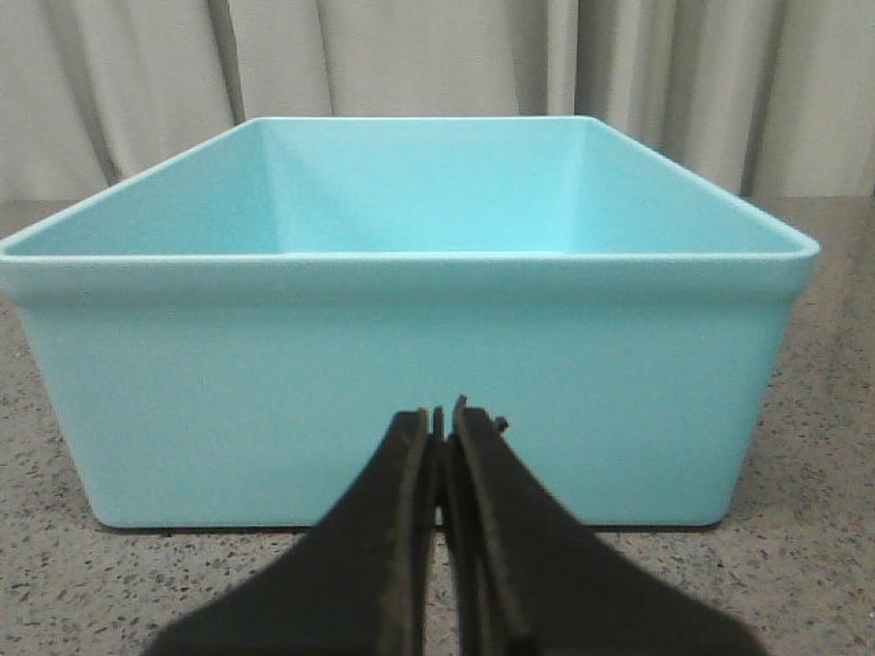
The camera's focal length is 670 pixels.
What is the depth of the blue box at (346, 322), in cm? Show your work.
Real span ≈ 22.0 cm
Opposite edges: (24, 323), (786, 321)
Apparent span = √((786 − 24)² + (323 − 321)²) = 762 px
Depth = focal length × real span / apparent span = 670 × 22.0 / 762 = 19.3 cm
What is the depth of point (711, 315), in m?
0.192
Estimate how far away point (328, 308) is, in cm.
19.2
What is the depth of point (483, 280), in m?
0.188
